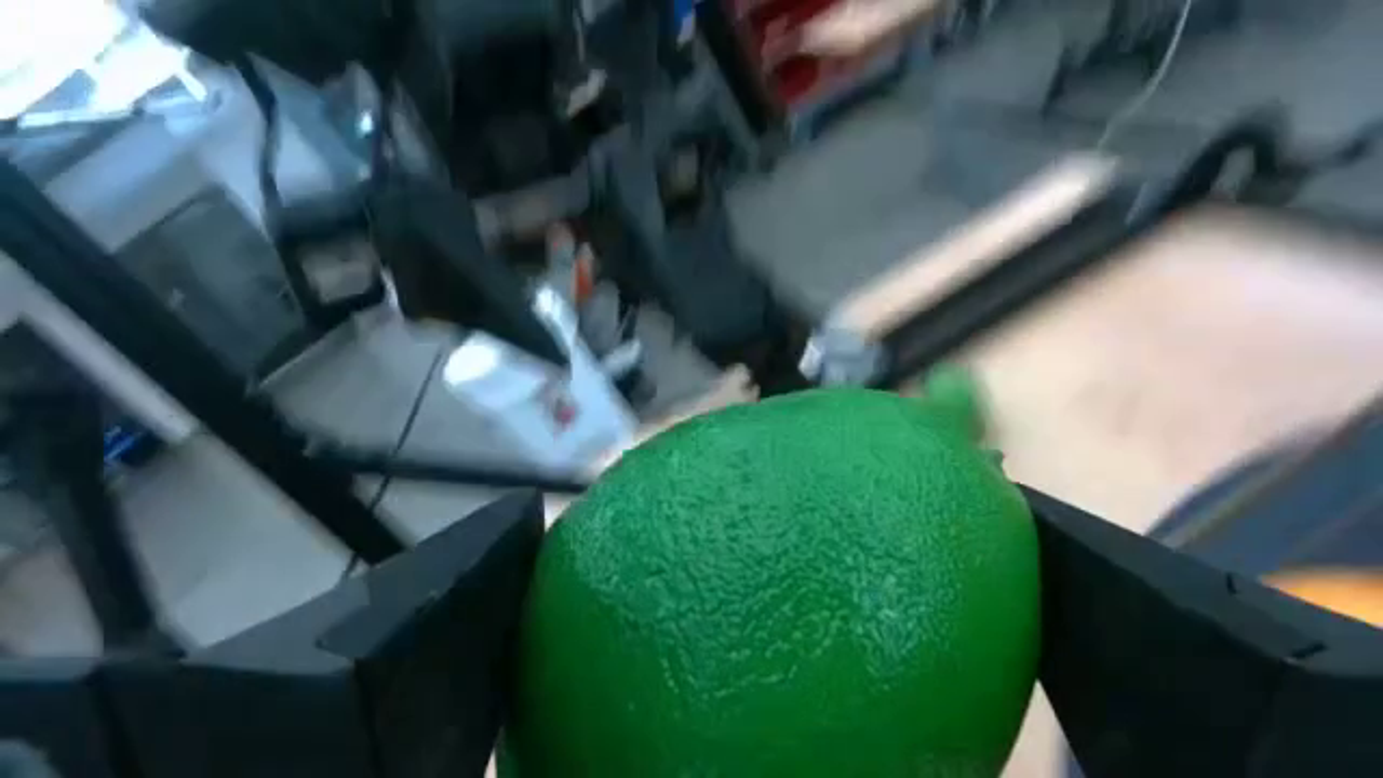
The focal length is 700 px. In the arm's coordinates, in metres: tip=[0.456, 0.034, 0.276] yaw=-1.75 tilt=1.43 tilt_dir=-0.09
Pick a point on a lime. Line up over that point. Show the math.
Lime: at (783, 582)
Going straight down, the gripper lands: below the picture
Offset right in the picture ~ 0.007 m
Offset up in the picture ~ -0.030 m (as if seen from straight overhead; perspective puts the point's pixel above the landing spot)
Picture right, in the arm's axes = (cos(yaw), sin(yaw)) = (cos(-1.75), sin(-1.75)) = (-0.178, -0.984)
Picture up, in the arm's axes = (-sin(yaw), cos(yaw)) = (0.984, -0.178)
Move = offset right * picture right + offset up * picture up = 0.007 * (-0.178, -0.984) + (-0.030) * (0.984, -0.178) = (-0.031, -0.002) m
Goal = tip + move = (0.456, 0.034) + (-0.031, -0.002) = (0.425, 0.032) m
Distance to move = sqrt((-0.031)**2 + (-0.002)**2) = 0.031 m
Already lined up (within 0.02 m)? 0.031 >= 0.02, so no
